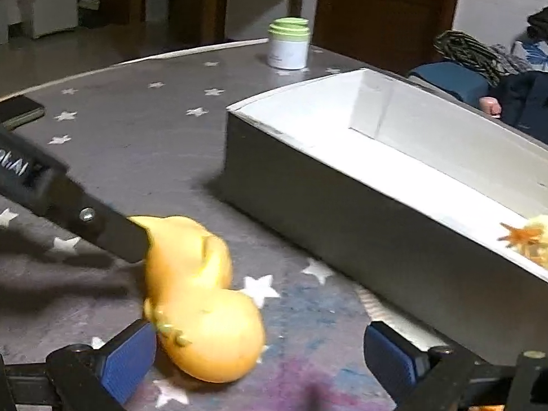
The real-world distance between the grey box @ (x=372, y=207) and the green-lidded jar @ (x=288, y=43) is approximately 17.7 inches.
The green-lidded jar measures 2.5 inches across.
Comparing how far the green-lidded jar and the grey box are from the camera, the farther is the green-lidded jar.
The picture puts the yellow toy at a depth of 7.0 inches.
